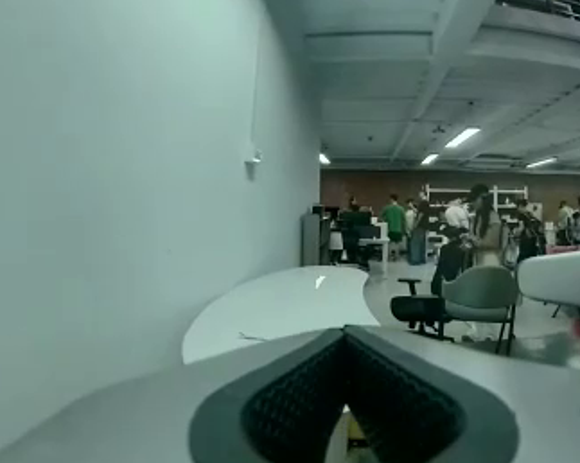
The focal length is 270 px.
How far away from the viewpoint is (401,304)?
225.5 centimetres

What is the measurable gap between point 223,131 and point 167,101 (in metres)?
0.318

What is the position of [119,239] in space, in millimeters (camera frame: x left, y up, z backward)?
(387, -26, -589)

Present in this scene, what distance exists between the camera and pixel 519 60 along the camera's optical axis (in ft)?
4.876

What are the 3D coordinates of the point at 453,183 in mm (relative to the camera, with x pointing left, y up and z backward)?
(-3045, 845, -4436)

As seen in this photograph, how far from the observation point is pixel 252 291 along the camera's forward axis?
3.709 feet

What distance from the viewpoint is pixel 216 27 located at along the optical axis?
32.00 inches

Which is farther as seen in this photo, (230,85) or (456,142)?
(456,142)

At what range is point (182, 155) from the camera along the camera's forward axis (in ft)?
2.564

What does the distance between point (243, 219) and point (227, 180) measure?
0.724ft

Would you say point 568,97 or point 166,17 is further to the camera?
point 568,97

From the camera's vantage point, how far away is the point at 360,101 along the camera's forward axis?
3352 mm

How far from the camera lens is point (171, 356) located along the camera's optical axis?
76.2cm

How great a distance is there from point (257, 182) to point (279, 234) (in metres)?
0.480

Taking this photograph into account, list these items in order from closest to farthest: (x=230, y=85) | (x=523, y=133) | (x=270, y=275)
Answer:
(x=230, y=85) < (x=270, y=275) < (x=523, y=133)

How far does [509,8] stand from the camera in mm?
1317

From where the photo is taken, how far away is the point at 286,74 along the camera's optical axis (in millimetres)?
1619

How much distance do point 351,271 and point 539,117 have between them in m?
4.149

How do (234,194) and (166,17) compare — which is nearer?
(166,17)

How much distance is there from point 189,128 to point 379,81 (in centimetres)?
275.0

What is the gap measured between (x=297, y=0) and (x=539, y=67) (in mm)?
2212

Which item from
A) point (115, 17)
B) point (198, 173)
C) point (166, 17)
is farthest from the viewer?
point (198, 173)

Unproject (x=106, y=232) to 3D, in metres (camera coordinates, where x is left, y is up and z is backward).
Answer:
(0.397, -0.011, -0.554)
